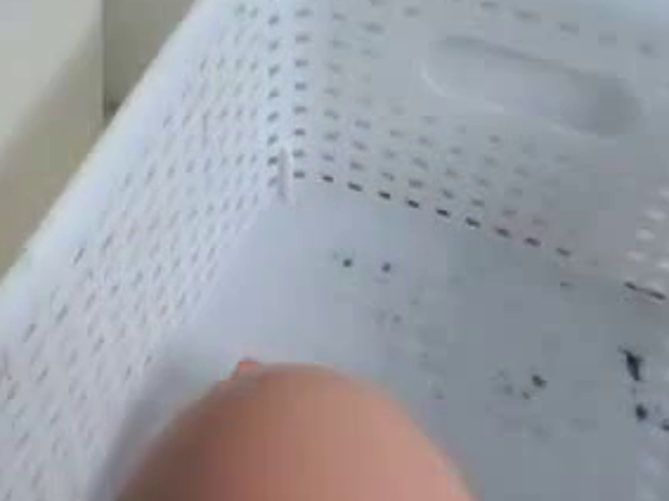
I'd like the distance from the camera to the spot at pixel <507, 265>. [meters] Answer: 0.32 meters
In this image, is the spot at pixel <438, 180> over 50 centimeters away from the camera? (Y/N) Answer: N
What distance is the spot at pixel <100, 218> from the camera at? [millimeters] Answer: 227 millimeters
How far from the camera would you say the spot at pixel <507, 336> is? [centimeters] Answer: 31 centimeters
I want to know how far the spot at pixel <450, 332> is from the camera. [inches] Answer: 12 inches
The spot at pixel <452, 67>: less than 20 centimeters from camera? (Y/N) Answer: N
